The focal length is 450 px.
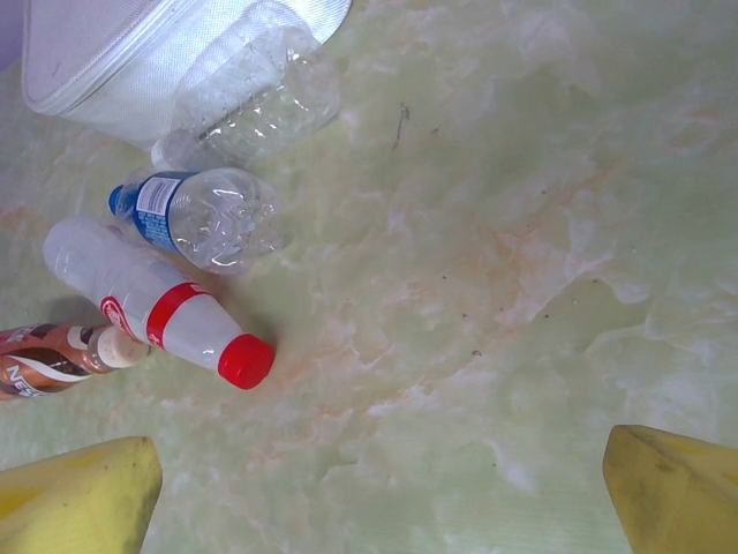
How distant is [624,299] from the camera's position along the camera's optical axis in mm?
189

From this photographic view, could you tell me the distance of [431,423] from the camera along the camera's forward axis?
0.733ft

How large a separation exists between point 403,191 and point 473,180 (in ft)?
0.13

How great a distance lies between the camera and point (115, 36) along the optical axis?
0.847 feet

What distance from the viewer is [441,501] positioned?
0.21m

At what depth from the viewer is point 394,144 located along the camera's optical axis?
0.851 feet

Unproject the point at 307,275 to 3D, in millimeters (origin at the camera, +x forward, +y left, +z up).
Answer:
(277, 40, 2)

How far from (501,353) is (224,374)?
0.16 meters

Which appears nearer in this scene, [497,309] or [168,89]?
[497,309]

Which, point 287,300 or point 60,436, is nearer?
point 287,300

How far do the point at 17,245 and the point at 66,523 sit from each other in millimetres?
547

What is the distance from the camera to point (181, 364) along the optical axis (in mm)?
324

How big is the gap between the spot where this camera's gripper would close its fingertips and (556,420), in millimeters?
132

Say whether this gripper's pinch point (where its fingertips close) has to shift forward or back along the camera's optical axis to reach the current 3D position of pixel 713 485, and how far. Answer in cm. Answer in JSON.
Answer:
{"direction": "back", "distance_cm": 2.9}

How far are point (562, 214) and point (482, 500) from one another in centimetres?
13.7

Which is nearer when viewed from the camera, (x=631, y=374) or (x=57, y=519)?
(x=57, y=519)

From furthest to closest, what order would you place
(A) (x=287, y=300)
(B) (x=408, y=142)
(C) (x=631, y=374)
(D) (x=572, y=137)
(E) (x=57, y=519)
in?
(A) (x=287, y=300), (B) (x=408, y=142), (D) (x=572, y=137), (C) (x=631, y=374), (E) (x=57, y=519)

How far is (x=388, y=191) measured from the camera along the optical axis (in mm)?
257

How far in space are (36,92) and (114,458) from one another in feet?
1.05

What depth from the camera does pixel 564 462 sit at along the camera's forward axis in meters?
0.19

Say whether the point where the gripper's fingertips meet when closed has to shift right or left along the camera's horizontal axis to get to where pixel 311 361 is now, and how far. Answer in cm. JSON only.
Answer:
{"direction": "left", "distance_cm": 3.7}

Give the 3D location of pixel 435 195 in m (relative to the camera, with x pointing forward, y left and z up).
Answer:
(0.242, -0.034, 0.044)

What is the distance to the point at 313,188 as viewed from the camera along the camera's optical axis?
28.5 cm

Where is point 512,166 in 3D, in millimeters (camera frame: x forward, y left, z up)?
(222, -70, 55)

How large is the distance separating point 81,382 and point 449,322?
1.112 ft

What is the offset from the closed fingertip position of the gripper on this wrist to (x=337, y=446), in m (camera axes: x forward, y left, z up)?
(0.156, 0.021, -0.057)

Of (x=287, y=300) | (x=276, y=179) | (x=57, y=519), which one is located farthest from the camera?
(x=276, y=179)
